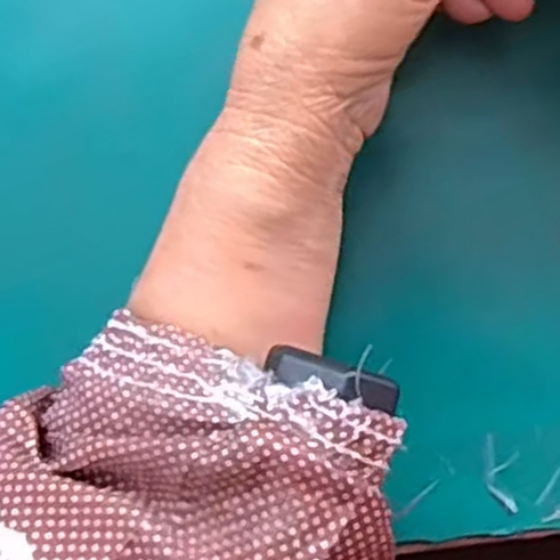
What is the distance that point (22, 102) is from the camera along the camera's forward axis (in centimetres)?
30.8

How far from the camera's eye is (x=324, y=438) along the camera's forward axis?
0.662 ft

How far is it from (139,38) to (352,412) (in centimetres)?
17.4

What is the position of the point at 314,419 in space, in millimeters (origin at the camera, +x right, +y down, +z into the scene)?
(9, 32, 203)

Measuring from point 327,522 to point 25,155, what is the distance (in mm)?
178

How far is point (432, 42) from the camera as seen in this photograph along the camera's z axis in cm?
29.3

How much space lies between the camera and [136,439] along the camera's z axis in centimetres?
22.0

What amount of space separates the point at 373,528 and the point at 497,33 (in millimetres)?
182

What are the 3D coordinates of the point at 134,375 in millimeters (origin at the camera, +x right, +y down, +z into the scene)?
(-37, 24, 229)

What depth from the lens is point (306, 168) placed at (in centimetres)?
23.2

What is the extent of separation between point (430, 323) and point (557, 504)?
7.0 centimetres

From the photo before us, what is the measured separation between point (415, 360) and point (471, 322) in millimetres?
23

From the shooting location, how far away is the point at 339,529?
20.5cm

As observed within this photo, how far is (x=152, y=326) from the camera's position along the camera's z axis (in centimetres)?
23.5

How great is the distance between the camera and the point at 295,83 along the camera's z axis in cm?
22.2

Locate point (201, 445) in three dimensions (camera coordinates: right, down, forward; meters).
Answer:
(-0.018, 0.038, 0.210)

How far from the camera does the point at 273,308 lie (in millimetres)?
238
